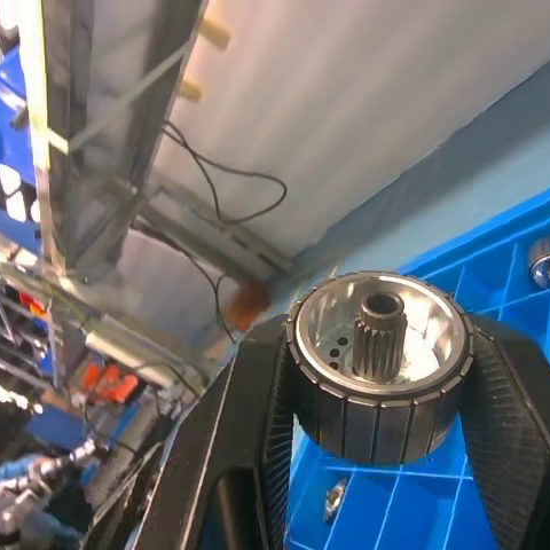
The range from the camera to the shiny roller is 8 centimetres.
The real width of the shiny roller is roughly 3 centimetres.
